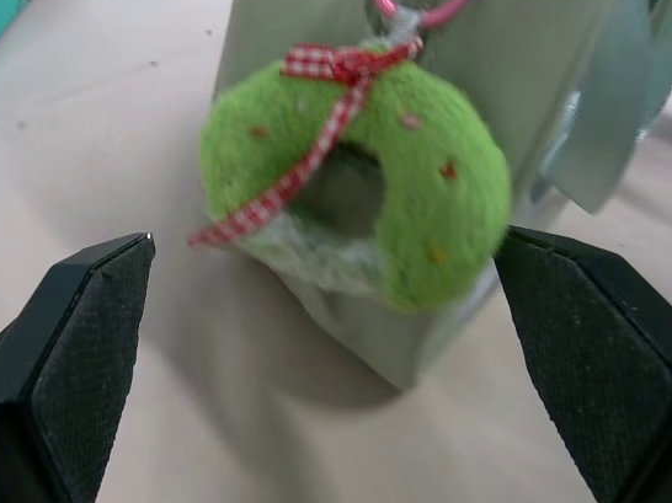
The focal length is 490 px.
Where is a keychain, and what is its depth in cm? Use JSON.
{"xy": [366, 96], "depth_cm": 9.9}
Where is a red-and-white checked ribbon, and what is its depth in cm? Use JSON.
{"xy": [351, 65], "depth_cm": 9.9}
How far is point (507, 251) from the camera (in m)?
0.096
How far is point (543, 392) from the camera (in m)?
0.081
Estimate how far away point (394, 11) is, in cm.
10.4
